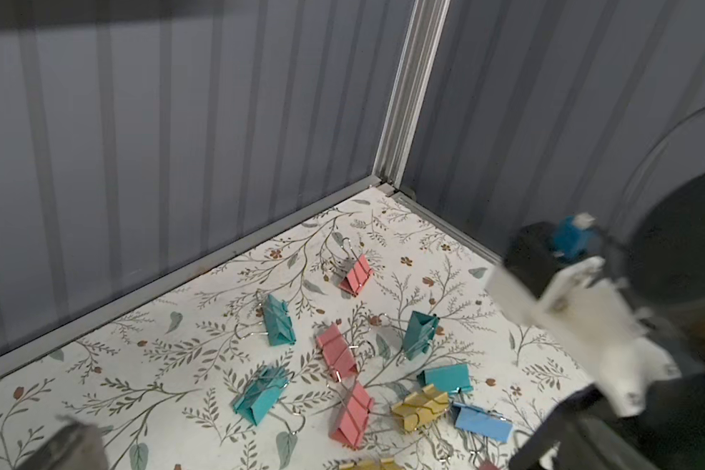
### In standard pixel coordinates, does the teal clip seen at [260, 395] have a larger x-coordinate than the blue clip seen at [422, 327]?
no

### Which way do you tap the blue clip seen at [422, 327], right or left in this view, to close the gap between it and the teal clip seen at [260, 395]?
left

